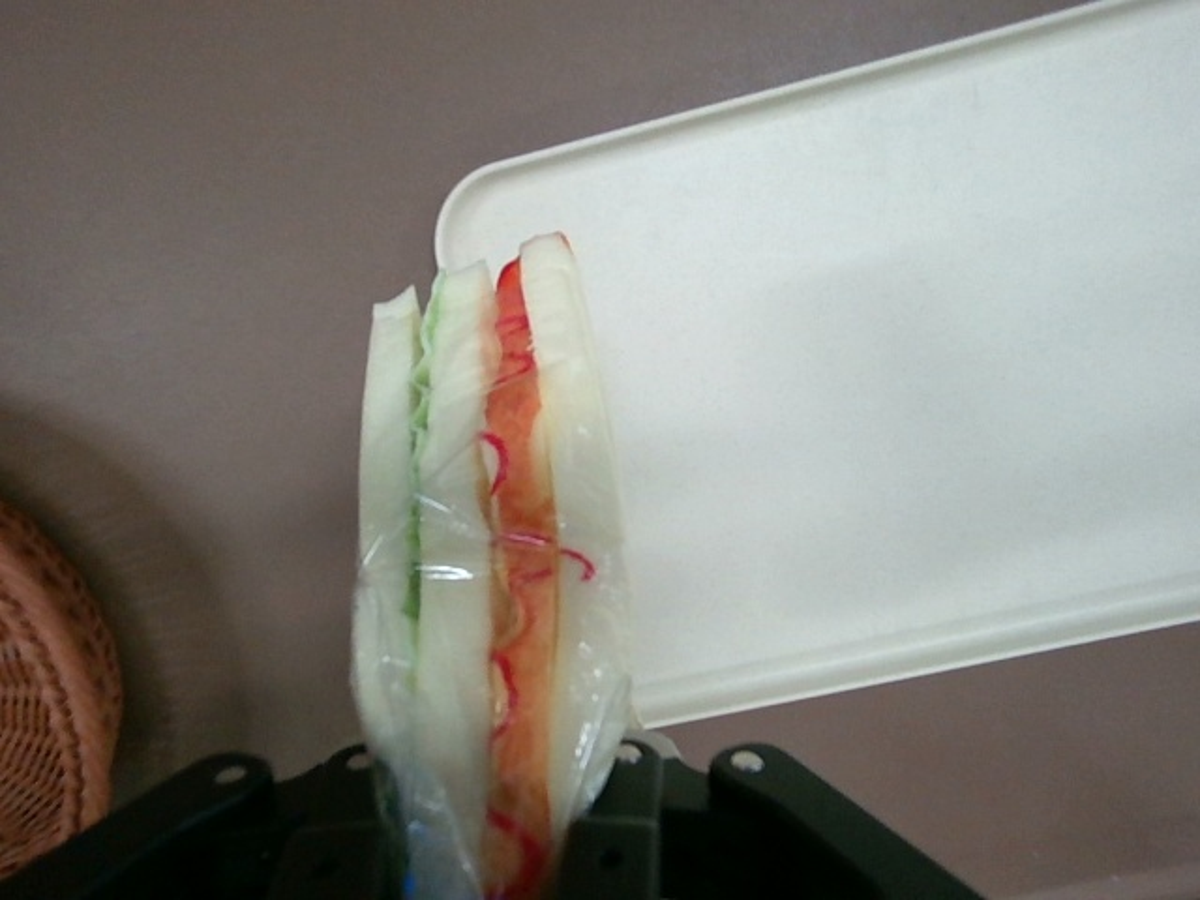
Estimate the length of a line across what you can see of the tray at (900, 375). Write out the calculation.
Real size ≈ 27.4 cm
Edge pixels: (808, 80), (926, 674)
Apparent size = √((926 − 808)² + (674 − 80)²) = 606 px
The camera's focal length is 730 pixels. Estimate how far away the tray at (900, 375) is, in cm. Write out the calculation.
Depth = focal length × real size ÷ apparent size = 730 × 27.4 ÷ 606 = 33.0 cm
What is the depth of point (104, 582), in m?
0.36
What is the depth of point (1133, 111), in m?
0.29
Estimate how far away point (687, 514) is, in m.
0.34
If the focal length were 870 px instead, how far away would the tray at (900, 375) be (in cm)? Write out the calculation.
Depth = focal length × real size ÷ apparent size = 870 × 27.4 ÷ 606 = 39.3 cm
